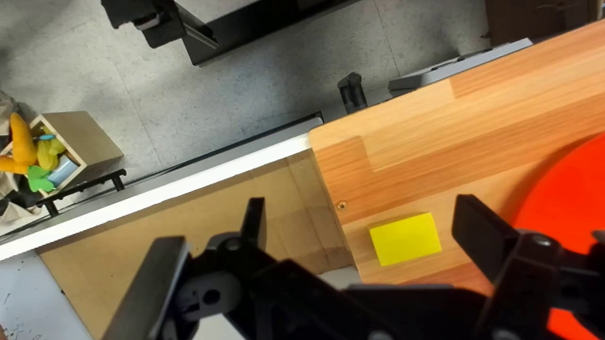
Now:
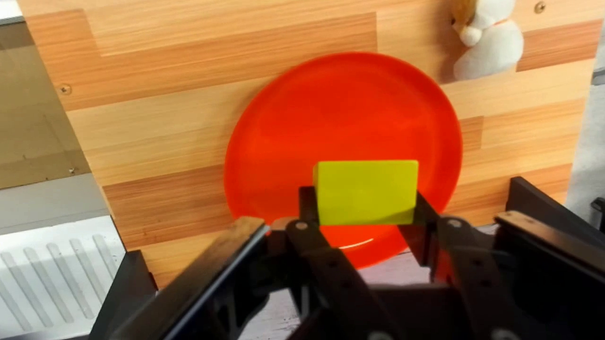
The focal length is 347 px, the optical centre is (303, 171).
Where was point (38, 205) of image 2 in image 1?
hidden
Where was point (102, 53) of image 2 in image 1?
[375, 169]
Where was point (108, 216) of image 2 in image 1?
hidden
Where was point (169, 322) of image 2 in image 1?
on the gripper
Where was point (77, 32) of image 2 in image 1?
[355, 155]
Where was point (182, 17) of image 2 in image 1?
[446, 124]
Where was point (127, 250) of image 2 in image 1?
out of view
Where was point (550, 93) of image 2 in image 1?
out of view
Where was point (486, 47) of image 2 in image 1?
out of view
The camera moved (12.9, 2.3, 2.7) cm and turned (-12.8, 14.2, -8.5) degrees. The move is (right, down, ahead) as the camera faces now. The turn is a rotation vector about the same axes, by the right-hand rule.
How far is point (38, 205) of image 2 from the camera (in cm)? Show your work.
In image 1: hidden, so can't triangulate
Estimated depth ≈ 31.9 cm
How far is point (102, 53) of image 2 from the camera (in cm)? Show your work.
In image 1: (375, 169)
Lens distortion: small
Without the rotation = (375, 169) rotated by (12.8, -14.2, 8.5) degrees = (294, 95)
Disparity in x = 294 − 102 = 192 px
Pixels from centre = 294 − 303 = -9 px
Depth = (focal length × move right − pixels from centre × move ahead) ÷ disparity = (347 × 12.9 − (-9) × 2.7) ÷ 192 = (4476.3 − (-24.3)) ÷ 192 = 4500.6 ÷ 192 = 23.4 cm
